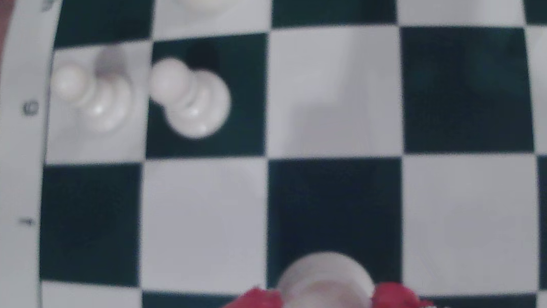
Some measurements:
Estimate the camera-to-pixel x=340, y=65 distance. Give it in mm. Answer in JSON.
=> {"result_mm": 178}
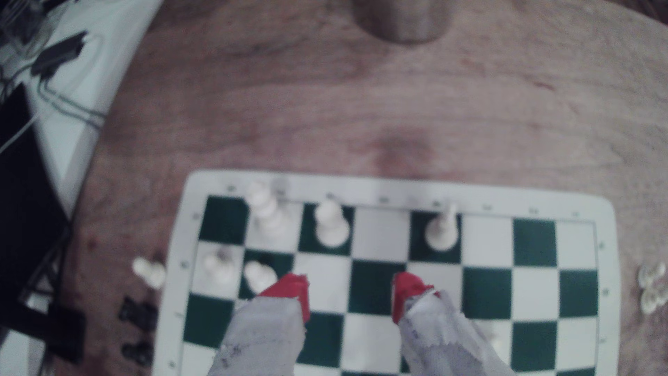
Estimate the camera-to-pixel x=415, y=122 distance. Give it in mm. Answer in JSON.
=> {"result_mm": 333}
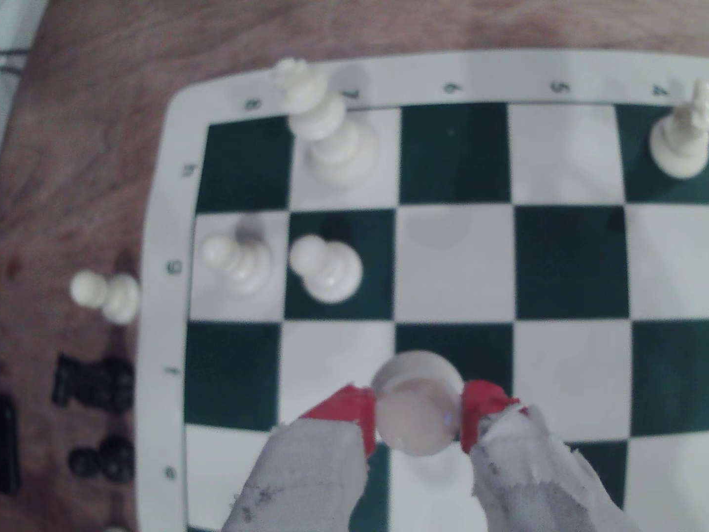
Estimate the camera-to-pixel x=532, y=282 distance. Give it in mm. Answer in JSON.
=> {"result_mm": 184}
